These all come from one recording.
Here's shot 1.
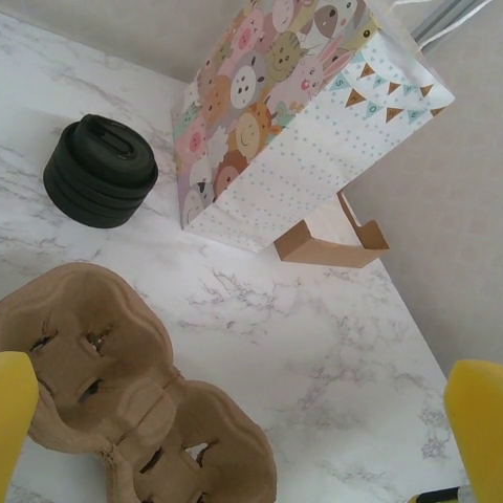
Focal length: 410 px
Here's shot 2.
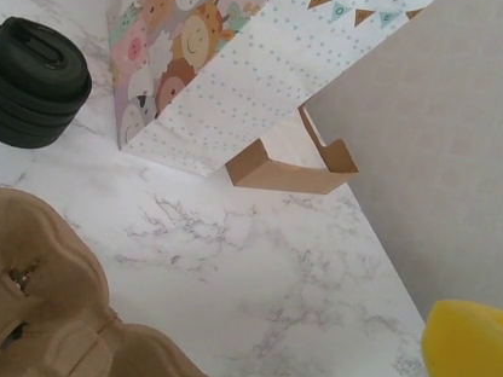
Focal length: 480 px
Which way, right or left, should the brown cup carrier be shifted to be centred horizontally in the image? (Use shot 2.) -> right
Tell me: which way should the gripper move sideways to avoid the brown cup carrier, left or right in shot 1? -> right
